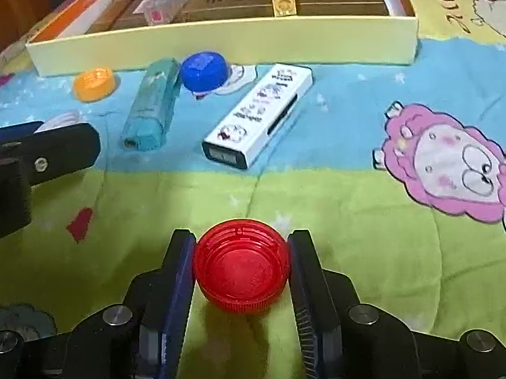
Is `depth(the red cap at (242, 259)) - depth(the blue cap at (204, 72))` negative or positive?
negative
If fog creeps into the image from the top edge, which of the red cap at (242, 259) or the blue cap at (204, 72) is swallowed first?
the blue cap
